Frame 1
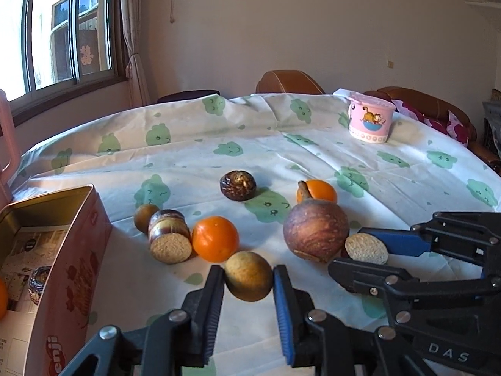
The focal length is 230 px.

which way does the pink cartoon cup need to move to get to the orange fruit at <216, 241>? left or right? left
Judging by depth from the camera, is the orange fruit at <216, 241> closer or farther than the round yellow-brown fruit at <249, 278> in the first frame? farther
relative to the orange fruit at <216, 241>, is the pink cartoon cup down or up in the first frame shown up
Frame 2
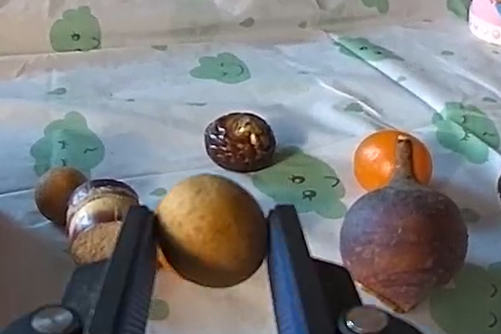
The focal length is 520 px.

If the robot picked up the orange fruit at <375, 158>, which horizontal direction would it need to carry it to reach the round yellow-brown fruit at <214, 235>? left
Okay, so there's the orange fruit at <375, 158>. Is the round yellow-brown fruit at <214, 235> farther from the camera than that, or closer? closer
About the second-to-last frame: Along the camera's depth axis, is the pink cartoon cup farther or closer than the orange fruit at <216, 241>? farther
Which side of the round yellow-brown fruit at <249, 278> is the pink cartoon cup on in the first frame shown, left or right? right
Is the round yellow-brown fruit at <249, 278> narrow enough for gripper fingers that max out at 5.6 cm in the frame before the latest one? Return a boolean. true
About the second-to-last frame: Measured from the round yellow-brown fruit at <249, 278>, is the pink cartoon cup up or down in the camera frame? up
